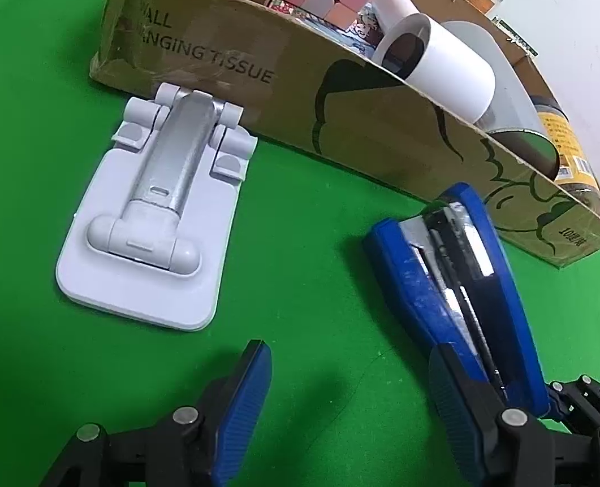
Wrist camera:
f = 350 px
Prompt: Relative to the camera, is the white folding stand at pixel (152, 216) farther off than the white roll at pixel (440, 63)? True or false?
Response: false

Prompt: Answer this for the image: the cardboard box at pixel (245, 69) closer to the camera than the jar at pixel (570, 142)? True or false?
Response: true

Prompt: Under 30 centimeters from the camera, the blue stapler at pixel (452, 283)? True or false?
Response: true

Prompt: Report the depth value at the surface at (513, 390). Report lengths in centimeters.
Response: I'd estimate 14.6 centimeters.

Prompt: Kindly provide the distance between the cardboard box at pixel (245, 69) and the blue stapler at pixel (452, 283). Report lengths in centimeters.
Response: It comes to 14.0 centimeters.

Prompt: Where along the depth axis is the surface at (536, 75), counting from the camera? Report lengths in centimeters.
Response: The depth is 37.8 centimeters.

